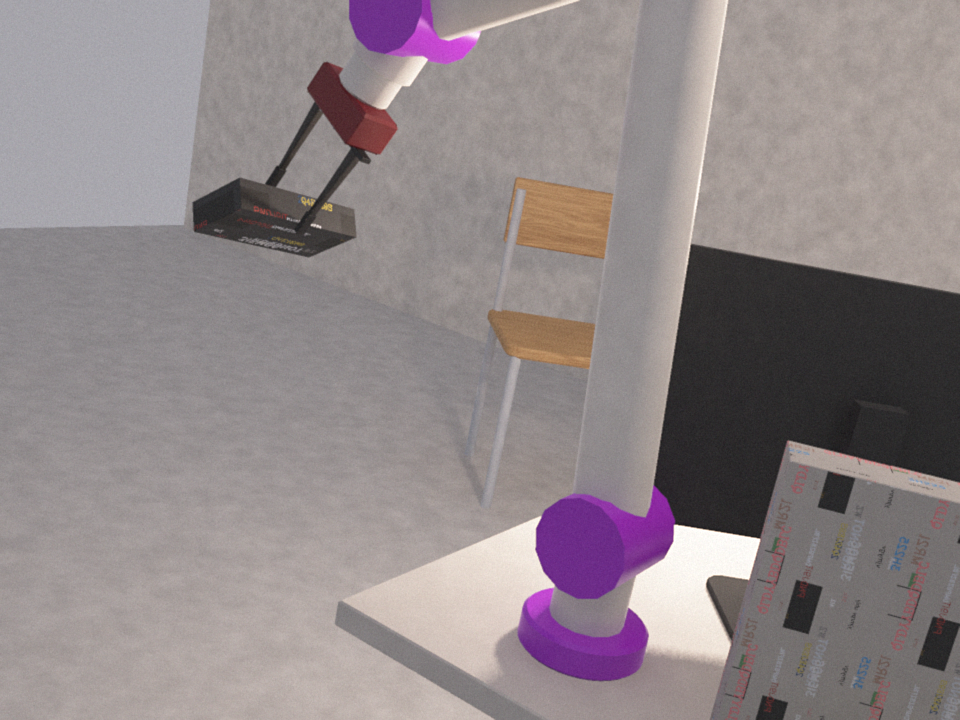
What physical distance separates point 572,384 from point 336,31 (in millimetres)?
1990

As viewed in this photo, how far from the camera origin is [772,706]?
0.972 metres

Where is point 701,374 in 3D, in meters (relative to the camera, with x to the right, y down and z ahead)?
(0.239, 0.016, 1.207)

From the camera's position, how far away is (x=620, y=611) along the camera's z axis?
1.114 meters

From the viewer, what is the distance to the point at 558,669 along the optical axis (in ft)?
3.590

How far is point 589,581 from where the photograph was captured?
1074 mm

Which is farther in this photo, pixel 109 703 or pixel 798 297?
pixel 109 703

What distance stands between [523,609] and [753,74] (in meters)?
3.158

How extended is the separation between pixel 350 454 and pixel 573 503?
2202 millimetres

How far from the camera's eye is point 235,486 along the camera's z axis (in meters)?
2.863

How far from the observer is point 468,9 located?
1.128 meters

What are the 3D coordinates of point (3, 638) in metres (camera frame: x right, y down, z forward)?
(-0.869, 0.508, 2.039)

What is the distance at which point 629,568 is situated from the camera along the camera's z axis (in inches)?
41.82

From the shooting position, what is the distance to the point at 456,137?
15.417 feet

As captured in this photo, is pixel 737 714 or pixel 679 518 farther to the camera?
pixel 679 518

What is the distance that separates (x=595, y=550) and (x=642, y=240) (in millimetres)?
297

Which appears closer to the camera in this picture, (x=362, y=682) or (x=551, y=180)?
(x=362, y=682)
